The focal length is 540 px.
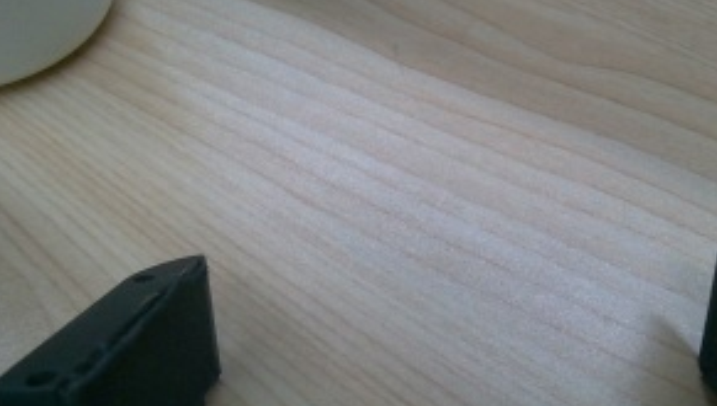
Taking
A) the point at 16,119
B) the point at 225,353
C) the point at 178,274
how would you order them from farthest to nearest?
the point at 16,119
the point at 225,353
the point at 178,274

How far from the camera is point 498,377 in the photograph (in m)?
0.093

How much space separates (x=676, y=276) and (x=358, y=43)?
93 mm

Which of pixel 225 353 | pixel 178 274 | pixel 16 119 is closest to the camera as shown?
pixel 178 274

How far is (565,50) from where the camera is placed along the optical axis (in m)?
0.133

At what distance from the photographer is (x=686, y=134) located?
117mm

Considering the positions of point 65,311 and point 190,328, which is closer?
point 190,328

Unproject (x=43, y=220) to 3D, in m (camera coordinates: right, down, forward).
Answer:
(-0.066, 0.004, 0.119)

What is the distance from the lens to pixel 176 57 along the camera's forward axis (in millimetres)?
142

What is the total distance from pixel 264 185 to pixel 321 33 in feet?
0.156

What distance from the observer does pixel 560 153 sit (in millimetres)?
117

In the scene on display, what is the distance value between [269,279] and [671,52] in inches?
4.41

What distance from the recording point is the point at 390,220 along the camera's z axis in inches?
4.40

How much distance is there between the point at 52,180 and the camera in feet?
0.408

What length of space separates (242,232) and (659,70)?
10.6 cm

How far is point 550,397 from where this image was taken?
0.090 metres

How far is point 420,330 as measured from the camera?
0.325 feet

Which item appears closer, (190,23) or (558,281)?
(558,281)

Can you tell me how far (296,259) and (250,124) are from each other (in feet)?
0.123

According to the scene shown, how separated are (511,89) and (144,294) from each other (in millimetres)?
93

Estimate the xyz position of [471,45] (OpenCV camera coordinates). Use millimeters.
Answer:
(29, -40, 136)

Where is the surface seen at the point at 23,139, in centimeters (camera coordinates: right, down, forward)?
(-7.6, -1.4, 13.1)

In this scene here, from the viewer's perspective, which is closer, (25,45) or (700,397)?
(700,397)
